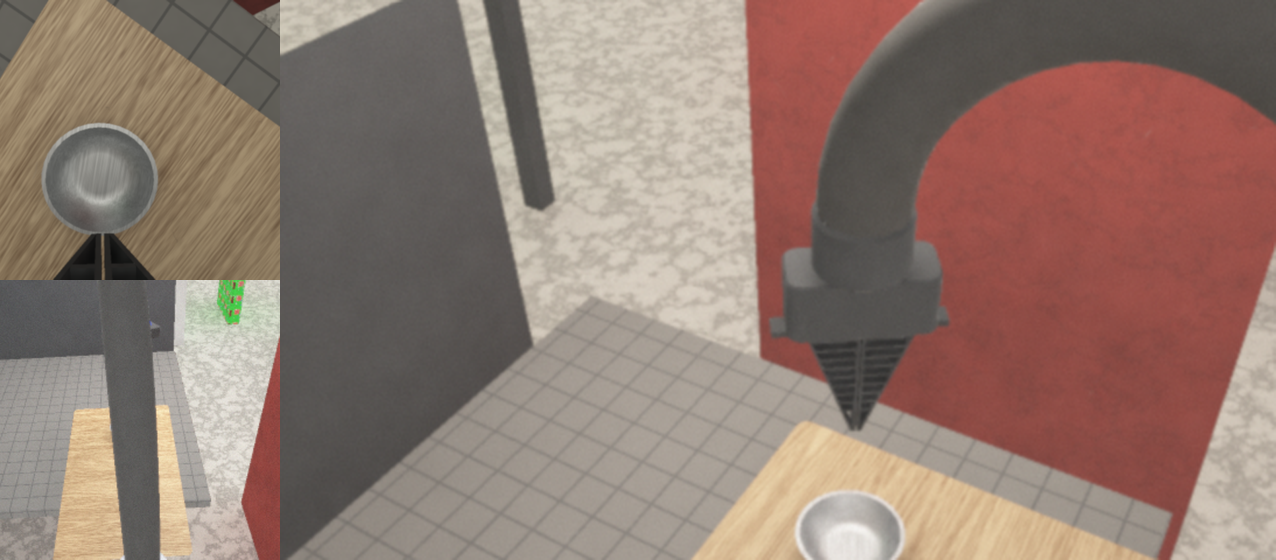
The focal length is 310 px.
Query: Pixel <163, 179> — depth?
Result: 256 mm
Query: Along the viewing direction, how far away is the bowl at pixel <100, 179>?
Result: 246 mm
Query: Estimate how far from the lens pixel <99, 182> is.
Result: 246 mm
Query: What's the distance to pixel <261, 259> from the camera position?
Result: 278 mm
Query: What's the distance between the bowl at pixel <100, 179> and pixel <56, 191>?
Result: 36 mm
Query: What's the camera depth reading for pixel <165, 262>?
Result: 268 mm
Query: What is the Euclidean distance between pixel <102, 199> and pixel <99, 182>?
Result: 15 mm
